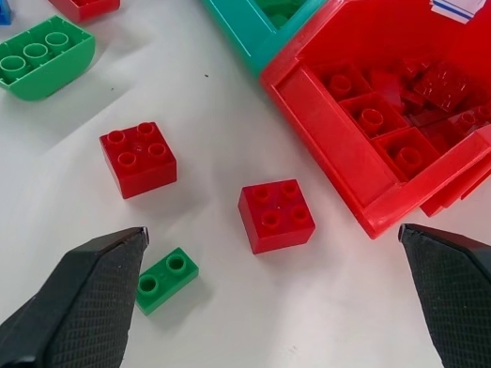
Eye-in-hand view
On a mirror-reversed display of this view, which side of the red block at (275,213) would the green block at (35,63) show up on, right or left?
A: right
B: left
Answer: A
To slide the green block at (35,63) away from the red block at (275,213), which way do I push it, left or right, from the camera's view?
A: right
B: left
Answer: B
